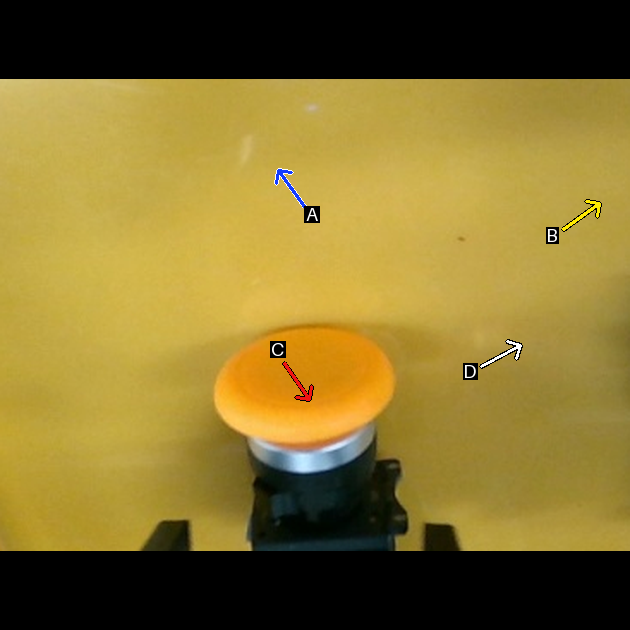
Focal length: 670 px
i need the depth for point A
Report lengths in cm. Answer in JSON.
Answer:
{"estimate_cm": 14.8}
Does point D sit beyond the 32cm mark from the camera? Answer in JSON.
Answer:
{"estimate": false}
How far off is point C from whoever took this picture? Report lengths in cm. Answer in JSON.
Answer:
{"estimate_cm": 14.2}
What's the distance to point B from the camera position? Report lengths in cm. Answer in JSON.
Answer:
{"estimate_cm": 14.9}
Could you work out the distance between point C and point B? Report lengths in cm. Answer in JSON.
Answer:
{"estimate_cm": 8.0}
